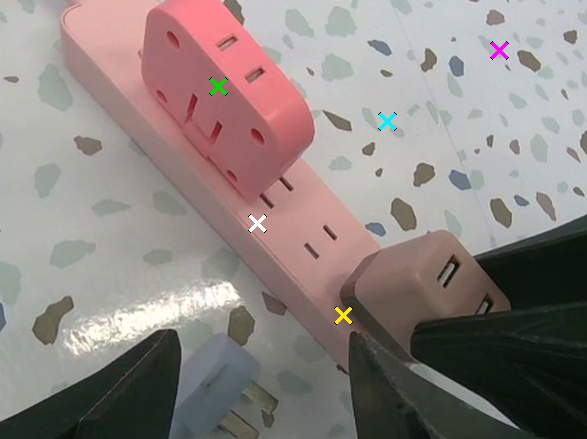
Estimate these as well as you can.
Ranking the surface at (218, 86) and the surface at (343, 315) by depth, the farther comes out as the surface at (343, 315).
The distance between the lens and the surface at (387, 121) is 289 mm.
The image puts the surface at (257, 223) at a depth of 203 mm.
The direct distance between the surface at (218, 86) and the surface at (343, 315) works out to 103 mm.
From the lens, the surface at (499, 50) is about 352 mm away.
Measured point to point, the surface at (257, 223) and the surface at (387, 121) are 123 mm apart.
